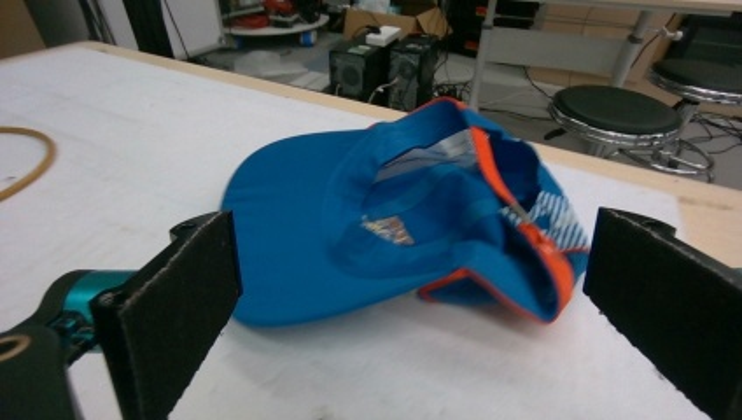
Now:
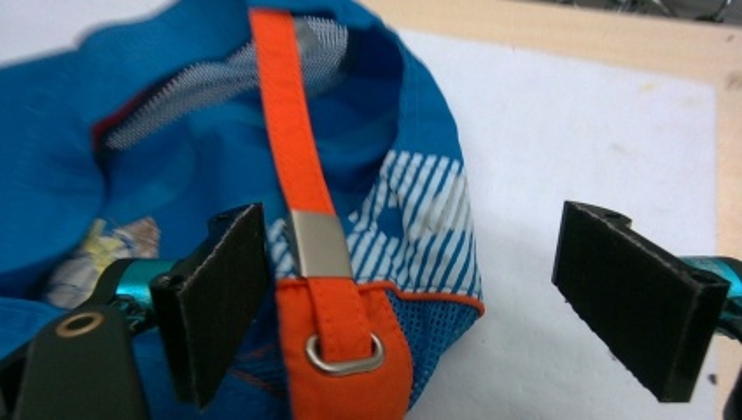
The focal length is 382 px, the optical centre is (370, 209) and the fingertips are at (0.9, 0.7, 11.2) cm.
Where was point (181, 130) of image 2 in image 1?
[419, 174]
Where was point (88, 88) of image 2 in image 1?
[376, 147]
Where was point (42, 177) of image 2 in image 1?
[339, 188]
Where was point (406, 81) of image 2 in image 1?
[540, 166]
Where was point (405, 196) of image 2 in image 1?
[551, 210]
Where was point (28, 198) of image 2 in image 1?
[332, 197]
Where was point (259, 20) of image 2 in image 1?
[475, 131]
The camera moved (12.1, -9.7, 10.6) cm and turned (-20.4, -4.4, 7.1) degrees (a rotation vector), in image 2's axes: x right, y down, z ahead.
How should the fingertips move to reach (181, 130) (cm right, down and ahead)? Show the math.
In image 1: (419, 174)
Lens distortion: small
Corrected for the turn = (419, 174) rotated by (20.4, 4.4, -7.1) degrees = (442, 16)
Disparity in x = 442 - 181 = 261 px
Pixels from centre = 442 - 370 = 72 px
Depth = (focal length · move right - pixels from centre · move ahead) / disparity = (382 · 12.1 - 72 · 10.6) / 261 = (4622.2 - 763.2) / 261 = 3859 / 261 = 14.8 cm
Right of the camera = (x - centre x) · depth / focal length = (181 - 370) · 14.8 / 382 = -7.3 cm
Down from the camera = (y - centre y) · depth / focal length = (130 - 209) · 14.8 / 382 = -3.1 cm
Offset = (right, down, depth) - fingertips = (-7.3, -3.1, 14.8) - (0.9, 0.7, 11.2) = (-8.2, -3.8, 3.6) cm
Would closing now pinch that exact spot? no
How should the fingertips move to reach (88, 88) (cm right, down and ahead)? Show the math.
In image 1: (376, 147)
Lens distortion: small
Corrected for the turn = (376, 147) rotated by (20.4, 4.4, -7.1) degrees = (390, -11)
Disparity in x = 390 - 88 = 302 px
Pixels from centre = 390 - 370 = 20 px
Depth = (focal length · move right - pixels from centre · move ahead) / disparity = (382 · 12.1 - 20 · 10.6) / 302 = (4622.2 - 212) / 302 = 4410.2 / 302 = 14.6 cm
Right of the camera = (x - centre x) · depth / focal length = (88 - 370) · 14.6 / 382 = -10.8 cm
Down from the camera = (y - centre y) · depth / focal length = (88 - 209) · 14.6 / 382 = -4.6 cm
Offset = (right, down, depth) - fingertips = (-10.8, -4.6, 14.6) - (0.9, 0.7, 11.2) = (-11.7, -5.3, 3.4) cm
Would closing now pinch that exact spot? no
